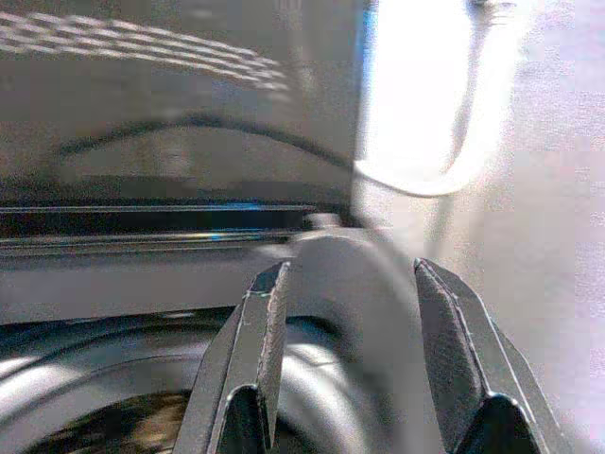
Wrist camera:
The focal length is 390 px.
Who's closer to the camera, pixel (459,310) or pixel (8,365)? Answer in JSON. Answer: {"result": "pixel (459,310)"}
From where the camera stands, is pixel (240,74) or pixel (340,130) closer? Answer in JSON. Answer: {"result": "pixel (240,74)"}
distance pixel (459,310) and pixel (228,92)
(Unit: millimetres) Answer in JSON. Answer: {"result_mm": 267}
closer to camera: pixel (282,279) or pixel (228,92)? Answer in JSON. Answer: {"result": "pixel (282,279)"}
